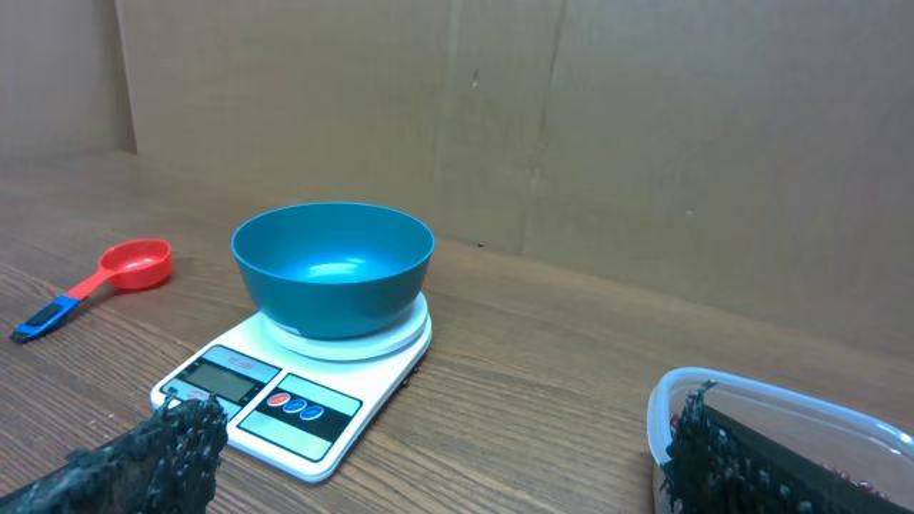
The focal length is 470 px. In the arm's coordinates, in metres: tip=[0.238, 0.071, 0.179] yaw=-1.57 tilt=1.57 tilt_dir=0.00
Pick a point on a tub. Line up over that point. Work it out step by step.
Tub: at (743, 389)
Spot straight below the gripper: below the image
Gap right in the image ≈ 0.209 m
Gap up in the image ≈ 0.173 m
Image right, in the arm's axes = (cos(yaw), sin(yaw)) = (cos(-1.57), sin(-1.57)) = (0.001, -1.000)
Image up, in the arm's axes = (-sin(yaw), cos(yaw)) = (1.000, 0.001)
Move = gap right × image right + gap up × image up = 0.209 × (0.001, -1.000) + 0.173 × (1.000, 0.001) = (0.173, -0.209) m
Target = tip + move = (0.238, 0.071) + (0.173, -0.209) = (0.411, -0.138) m
Distance to move = √(0.173² + (-0.209)²) = 0.271 m
Lined up before moving (within 0.02 m)? 0.271 ≥ 0.02, so no
